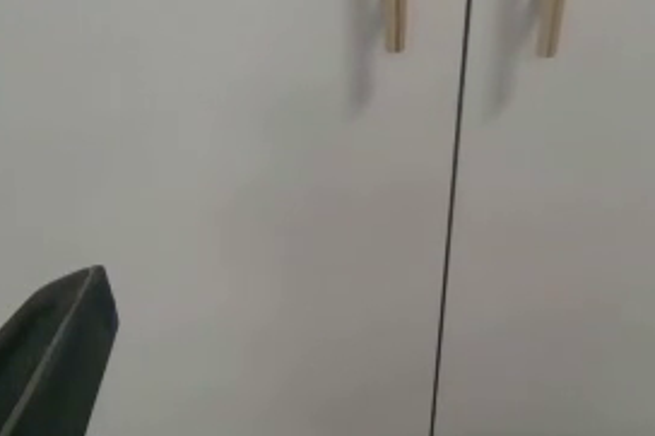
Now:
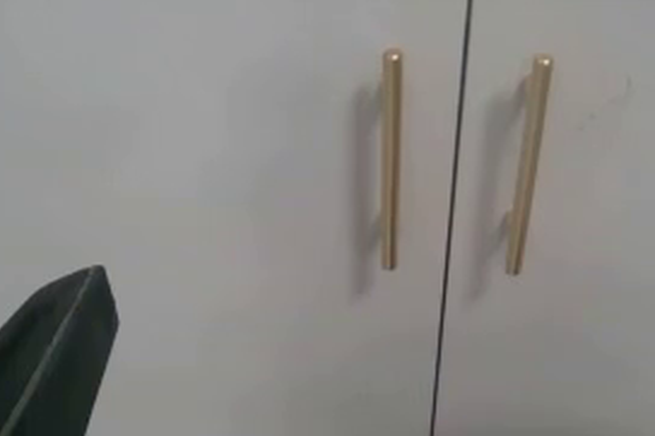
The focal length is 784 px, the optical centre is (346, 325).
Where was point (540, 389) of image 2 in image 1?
[572, 236]
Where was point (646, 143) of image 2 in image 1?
out of view
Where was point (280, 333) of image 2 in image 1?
[265, 164]
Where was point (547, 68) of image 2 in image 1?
out of view
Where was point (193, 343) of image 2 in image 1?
[163, 181]
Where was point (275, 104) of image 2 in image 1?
out of view
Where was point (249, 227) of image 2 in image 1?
[225, 10]
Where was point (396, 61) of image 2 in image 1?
out of view
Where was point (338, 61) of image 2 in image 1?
out of view
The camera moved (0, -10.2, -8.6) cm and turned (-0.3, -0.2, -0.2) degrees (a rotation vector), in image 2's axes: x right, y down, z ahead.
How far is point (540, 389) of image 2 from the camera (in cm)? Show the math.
In image 1: (572, 236)
Lens distortion: small
With the camera's turn undone = (572, 236) rotated by (0.3, 0.2, 0.2) degrees = (575, 233)
Parallax in y = 233 - 389 = -156 px
Pixels from centre = 233 - 325 = -92 px
Depth = (focal length * move down - pixels from centre * move ahead) / parallax = (784 * (-10.2) - (-92) * (-8.6)) / (-156) = (-7996.8 - 791.2) / (-156) = -8788 / (-156) = 56.3 cm
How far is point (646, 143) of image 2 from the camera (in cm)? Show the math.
In image 1: out of view, so can't triangulate
Estimated depth ≈ 42.2 cm
